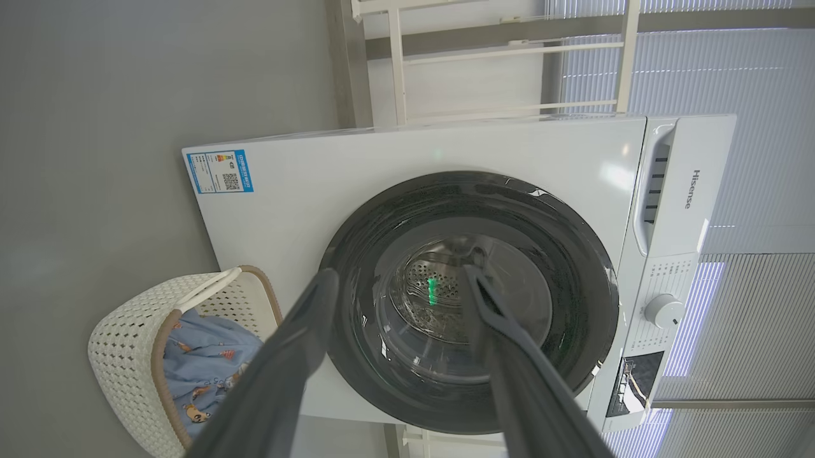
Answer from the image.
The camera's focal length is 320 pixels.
To grasp the blue-edged label, the gripper must open about 2.5 inches.
